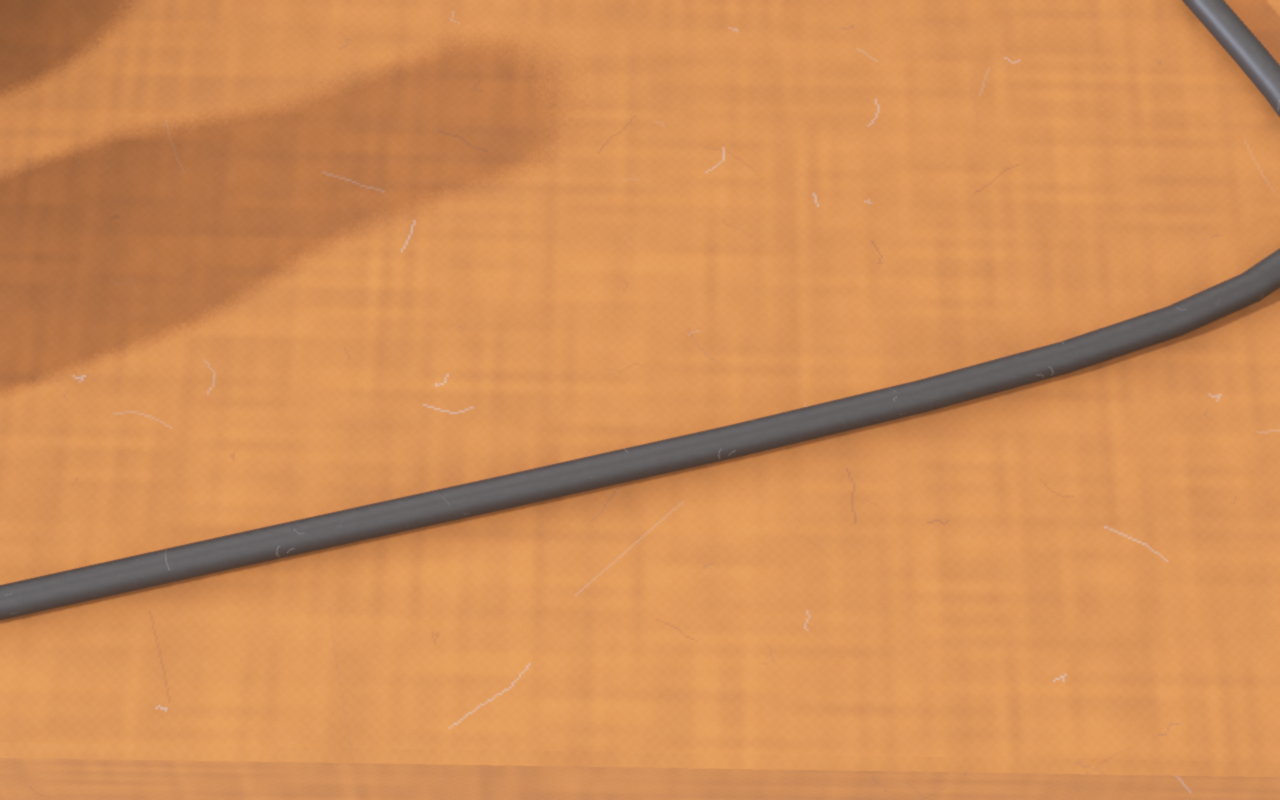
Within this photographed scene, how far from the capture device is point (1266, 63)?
56.7 cm

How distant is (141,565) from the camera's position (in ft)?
1.67

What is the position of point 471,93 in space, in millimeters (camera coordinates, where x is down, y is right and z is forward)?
(-60, -33, 568)

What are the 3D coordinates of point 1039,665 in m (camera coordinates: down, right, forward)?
(0.047, 0.071, 0.509)

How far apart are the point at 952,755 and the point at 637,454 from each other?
0.08m

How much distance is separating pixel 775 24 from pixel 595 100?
4.1 cm

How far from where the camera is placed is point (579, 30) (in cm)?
57.6

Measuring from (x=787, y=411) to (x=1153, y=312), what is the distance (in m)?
0.07

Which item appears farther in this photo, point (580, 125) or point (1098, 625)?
point (580, 125)

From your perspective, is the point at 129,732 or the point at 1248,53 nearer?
the point at 129,732

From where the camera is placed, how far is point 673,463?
52.3 centimetres

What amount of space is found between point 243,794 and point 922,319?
153 mm

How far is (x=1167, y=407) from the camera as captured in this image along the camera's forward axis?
0.54 m

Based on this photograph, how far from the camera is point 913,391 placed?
529mm

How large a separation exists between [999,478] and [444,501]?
0.333 feet

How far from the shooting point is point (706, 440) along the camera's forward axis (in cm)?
52.3

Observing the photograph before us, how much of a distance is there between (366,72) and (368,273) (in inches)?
1.84

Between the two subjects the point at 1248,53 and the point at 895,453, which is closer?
the point at 895,453

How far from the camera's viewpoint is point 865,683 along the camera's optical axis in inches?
19.96

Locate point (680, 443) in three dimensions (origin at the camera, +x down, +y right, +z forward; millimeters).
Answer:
(8, 7, 523)

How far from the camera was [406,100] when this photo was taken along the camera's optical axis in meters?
0.57
